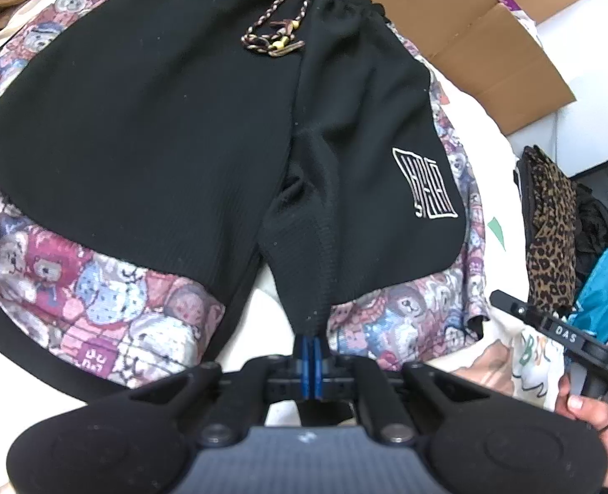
What's the distance from my viewpoint to the surface at column 232, row 350? Tell me briefly.
That's 17.2 cm.

The surface at column 342, row 299 — depth? Tell me briefly.
Around 19.8 cm.

distance from camera to the surface at column 195, row 48? Tell me briefly.
Somewhere near 21.5 cm.

What depth would a depth sensor at the camera report for the surface at column 282, row 340? Tell me briefly.
18.7 cm, roughly.

So how far away from us is the surface at column 102, row 192 in this picture? Tell me briefly.
About 14.7 cm.

How far is the surface at column 232, row 350 to the surface at column 282, row 340? Tell me briefly.
Somewhere around 3.3 cm.

At what distance from the camera does the surface at column 364, row 213 appear? Tell me briefly.
The depth is 24.1 cm.

